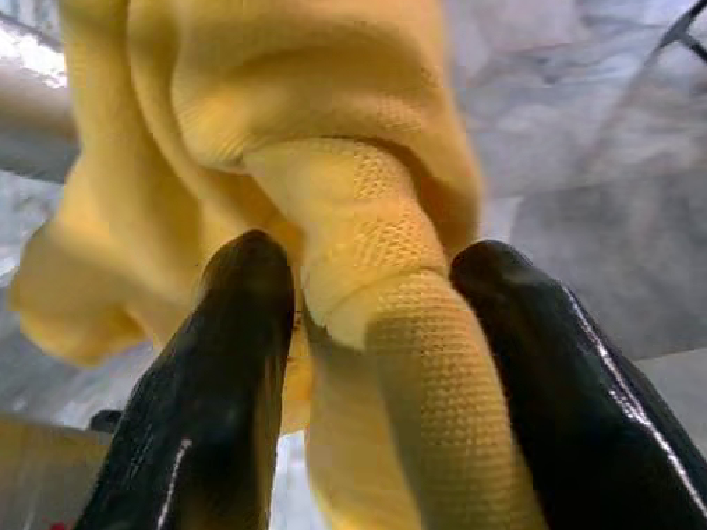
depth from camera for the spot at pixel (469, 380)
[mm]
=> Around 62 mm
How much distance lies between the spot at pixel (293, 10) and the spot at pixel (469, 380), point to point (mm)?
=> Around 52 mm
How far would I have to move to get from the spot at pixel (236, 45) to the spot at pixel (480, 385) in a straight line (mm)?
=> Around 54 mm
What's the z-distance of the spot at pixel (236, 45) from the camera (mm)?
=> Around 76 mm
